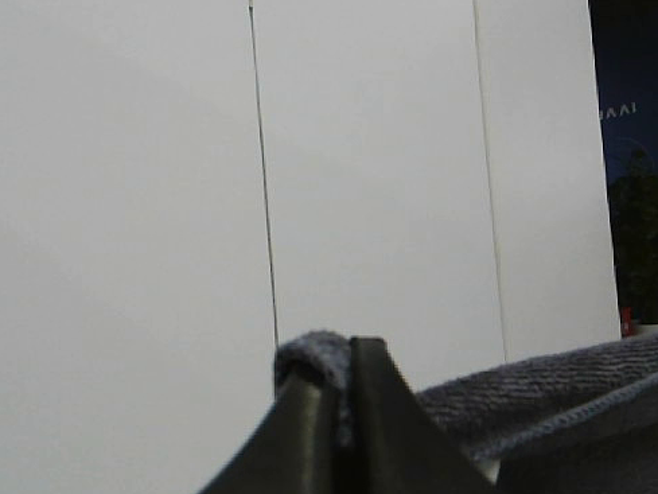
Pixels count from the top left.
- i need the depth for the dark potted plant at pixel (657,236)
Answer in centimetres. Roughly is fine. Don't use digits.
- five hundred sixty-three centimetres
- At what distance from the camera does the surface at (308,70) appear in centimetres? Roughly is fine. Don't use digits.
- ninety-six centimetres
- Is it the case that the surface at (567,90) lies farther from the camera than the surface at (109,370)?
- yes
